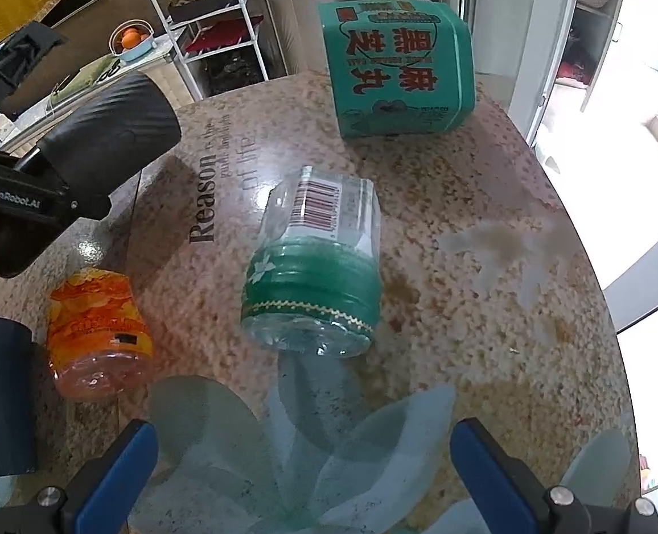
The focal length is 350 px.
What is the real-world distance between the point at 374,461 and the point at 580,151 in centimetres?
166.7

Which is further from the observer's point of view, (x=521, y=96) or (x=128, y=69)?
(x=128, y=69)

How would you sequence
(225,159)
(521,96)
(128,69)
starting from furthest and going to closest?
(128,69), (521,96), (225,159)

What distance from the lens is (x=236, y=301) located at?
0.205m

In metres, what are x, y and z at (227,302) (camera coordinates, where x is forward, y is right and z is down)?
(0.205, -0.061, 0.021)

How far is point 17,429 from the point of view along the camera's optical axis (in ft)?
0.493

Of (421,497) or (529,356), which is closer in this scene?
(421,497)

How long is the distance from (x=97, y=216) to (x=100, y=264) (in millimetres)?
46

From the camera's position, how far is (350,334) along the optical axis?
0.453 ft

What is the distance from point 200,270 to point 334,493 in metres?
0.159

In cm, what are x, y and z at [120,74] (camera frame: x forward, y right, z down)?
(114.0, -85.4, -87.2)

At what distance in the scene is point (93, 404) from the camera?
0.183m

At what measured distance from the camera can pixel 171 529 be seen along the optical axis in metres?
0.142

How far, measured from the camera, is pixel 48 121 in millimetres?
1206

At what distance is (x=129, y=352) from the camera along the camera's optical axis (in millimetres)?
152

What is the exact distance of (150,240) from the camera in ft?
0.779

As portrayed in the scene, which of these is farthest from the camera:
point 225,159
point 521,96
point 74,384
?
point 521,96

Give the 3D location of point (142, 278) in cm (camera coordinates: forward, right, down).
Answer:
(22.3, -13.2, 0.4)

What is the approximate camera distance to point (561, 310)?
0.586ft

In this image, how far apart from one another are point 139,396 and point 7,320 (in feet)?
0.417

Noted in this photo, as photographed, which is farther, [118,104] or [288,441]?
[118,104]

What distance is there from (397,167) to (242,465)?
215 millimetres

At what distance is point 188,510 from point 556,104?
6.457 ft
